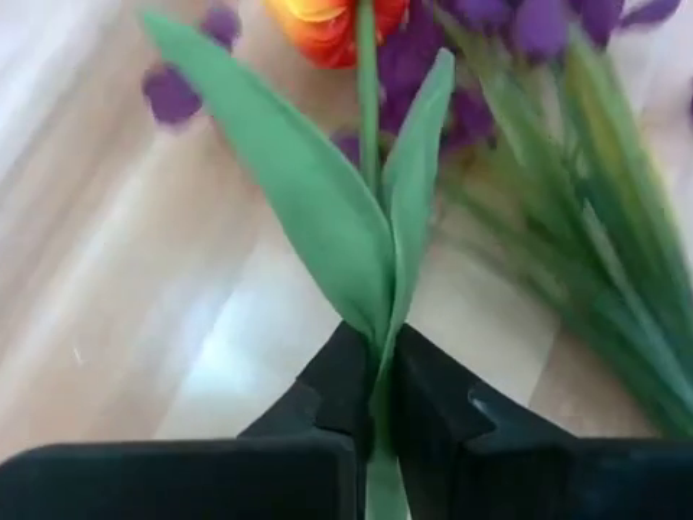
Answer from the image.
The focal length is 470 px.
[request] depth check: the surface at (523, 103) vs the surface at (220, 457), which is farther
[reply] surface at (523, 103)
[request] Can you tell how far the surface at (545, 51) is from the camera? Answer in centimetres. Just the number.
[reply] 10.2
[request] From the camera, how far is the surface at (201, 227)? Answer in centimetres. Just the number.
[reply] 13.3
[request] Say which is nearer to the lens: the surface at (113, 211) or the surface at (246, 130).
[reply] surface at (246, 130)
